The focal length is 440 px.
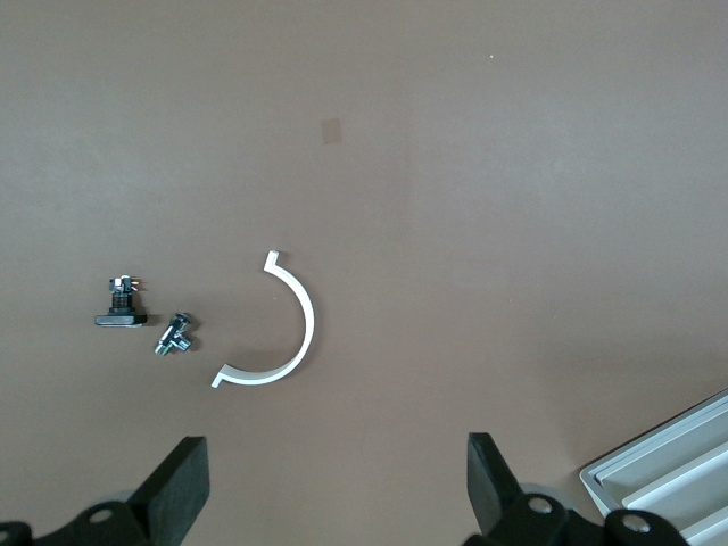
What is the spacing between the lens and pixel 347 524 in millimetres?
624

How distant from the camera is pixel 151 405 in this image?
603mm

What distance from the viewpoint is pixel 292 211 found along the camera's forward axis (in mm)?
568

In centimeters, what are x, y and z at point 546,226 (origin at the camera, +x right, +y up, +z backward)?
(23.2, 6.6, -57.0)

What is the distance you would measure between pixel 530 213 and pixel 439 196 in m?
0.120

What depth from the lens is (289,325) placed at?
58.7cm

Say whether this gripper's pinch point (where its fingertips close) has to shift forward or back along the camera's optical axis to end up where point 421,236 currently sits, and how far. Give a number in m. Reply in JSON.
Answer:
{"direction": "forward", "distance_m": 0.407}

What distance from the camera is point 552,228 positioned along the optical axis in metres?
0.570

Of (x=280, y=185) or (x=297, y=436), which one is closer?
(x=280, y=185)

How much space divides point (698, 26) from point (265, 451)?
2.552 ft

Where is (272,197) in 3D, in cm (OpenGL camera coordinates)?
(-12.2, 10.4, -56.6)

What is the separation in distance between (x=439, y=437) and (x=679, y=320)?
1.175ft

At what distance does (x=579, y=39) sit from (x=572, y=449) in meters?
0.539

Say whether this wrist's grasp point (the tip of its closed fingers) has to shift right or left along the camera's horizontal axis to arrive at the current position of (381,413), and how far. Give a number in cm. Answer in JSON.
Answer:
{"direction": "right", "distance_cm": 3.0}

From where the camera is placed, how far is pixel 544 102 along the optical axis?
1.804 feet

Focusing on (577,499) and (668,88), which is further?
(577,499)

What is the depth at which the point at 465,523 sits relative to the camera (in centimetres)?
62.2

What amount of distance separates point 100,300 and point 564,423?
65.0cm

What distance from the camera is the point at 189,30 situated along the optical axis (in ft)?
1.775

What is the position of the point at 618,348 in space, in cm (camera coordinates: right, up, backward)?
(33.7, -9.5, -58.9)

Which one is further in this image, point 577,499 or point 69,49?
point 577,499

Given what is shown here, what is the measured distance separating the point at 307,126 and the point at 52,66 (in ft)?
1.072

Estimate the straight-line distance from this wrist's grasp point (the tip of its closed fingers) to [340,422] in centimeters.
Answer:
46.1

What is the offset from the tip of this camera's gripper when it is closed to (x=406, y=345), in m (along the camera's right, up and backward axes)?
(0.063, -0.028, -0.426)

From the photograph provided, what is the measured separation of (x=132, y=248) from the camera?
575 mm
